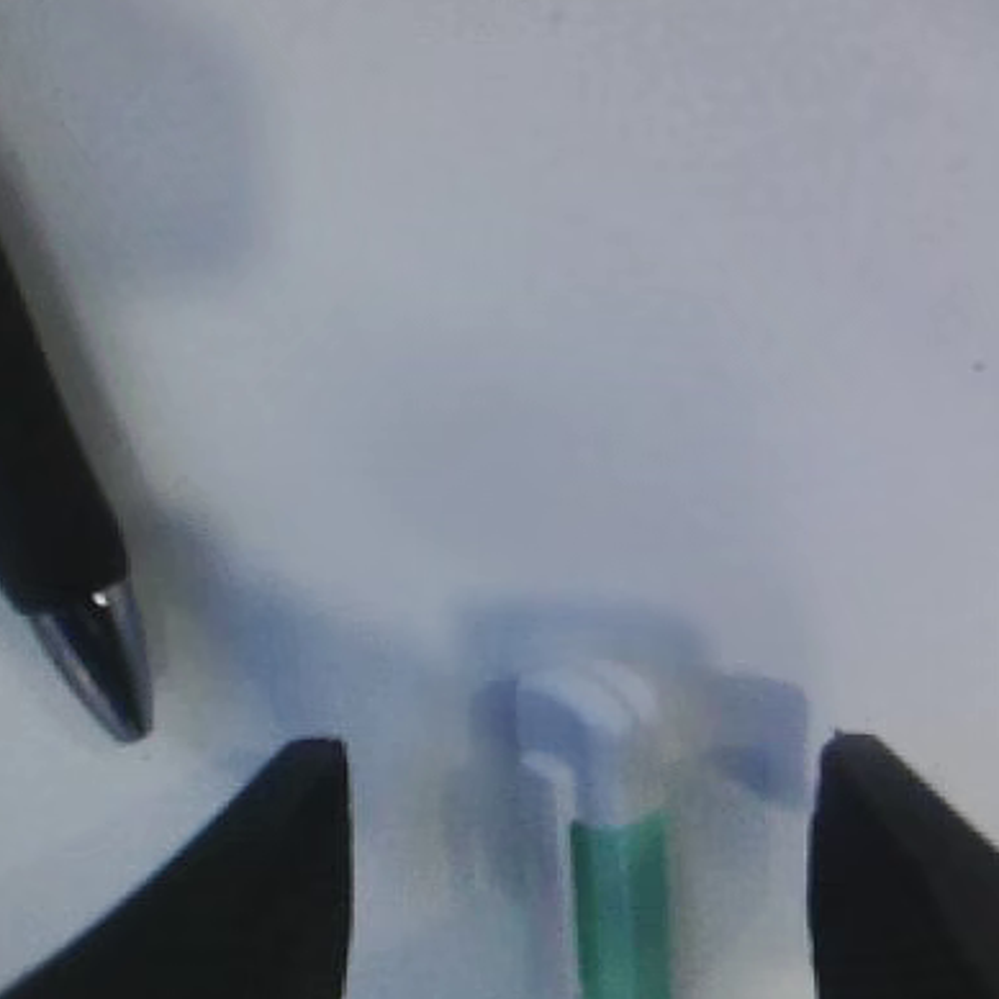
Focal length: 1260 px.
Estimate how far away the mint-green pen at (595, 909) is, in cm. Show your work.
True span ≈ 1.3 cm
Endpoints: (533, 913), (669, 905)
Span in the image = √((669 - 533)² + (913 - 905)²) = 136 px
Distance from the camera = focal length · true span / span in the image = 1260 · 1.3 / 136 = 12.0 cm
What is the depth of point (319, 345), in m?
0.115
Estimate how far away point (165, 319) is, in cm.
11.5
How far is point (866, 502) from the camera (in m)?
0.119
